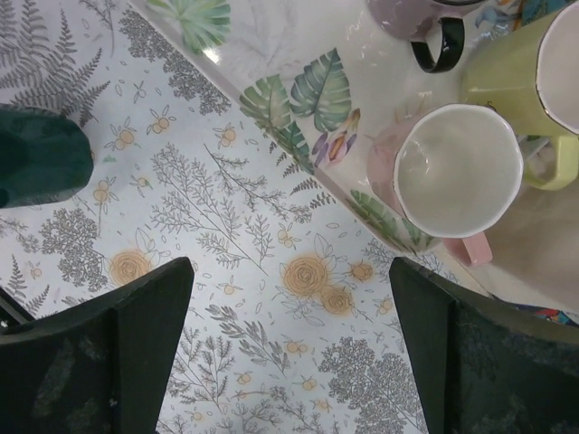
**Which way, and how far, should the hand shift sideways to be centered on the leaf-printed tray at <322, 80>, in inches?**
right: 1.1

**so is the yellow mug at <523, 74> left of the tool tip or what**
No

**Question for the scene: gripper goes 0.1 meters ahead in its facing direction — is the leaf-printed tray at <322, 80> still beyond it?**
Yes

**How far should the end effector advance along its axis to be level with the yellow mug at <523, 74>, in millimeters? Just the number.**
130

